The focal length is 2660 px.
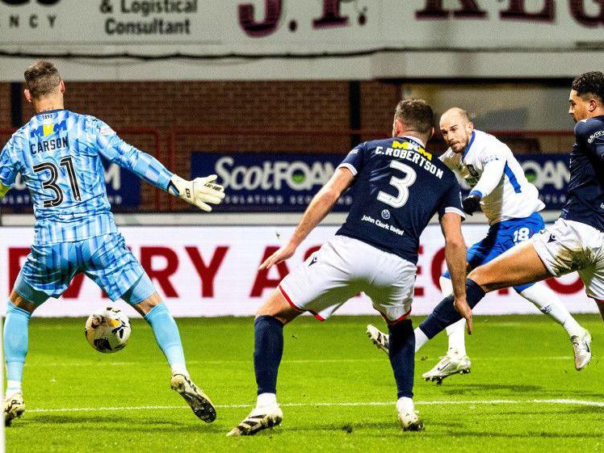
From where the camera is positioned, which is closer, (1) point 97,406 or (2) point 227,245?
(1) point 97,406

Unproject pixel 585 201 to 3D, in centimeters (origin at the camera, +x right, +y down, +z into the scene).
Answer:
(174, -15, 1630)

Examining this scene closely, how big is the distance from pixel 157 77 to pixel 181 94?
236cm

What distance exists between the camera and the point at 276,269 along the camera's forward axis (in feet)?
104

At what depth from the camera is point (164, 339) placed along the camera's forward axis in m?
15.3

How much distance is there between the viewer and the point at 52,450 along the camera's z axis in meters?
13.5

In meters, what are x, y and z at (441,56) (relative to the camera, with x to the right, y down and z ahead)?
(2.24, -2.74, 42.73)

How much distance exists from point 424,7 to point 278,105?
12.7 feet

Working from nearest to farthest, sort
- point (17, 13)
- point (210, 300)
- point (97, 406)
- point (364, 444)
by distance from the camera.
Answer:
point (364, 444) → point (97, 406) → point (210, 300) → point (17, 13)

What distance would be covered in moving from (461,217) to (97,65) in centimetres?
2794

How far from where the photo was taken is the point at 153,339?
90.1ft

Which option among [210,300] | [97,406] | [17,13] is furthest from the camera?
[17,13]

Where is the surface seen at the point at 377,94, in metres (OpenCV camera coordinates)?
(1.28, -2.24, 44.93)

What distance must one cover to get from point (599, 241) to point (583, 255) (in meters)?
0.13

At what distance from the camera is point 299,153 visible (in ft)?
121

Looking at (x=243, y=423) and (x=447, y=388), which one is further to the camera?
(x=447, y=388)

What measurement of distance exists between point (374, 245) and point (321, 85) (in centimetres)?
3066

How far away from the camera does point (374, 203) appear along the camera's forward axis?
47.2ft

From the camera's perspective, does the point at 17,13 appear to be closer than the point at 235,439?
No

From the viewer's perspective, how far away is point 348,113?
147 feet

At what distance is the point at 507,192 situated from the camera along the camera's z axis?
2027 cm

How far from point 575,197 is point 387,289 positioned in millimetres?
2462

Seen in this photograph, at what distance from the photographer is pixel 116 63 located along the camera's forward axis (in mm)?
42432
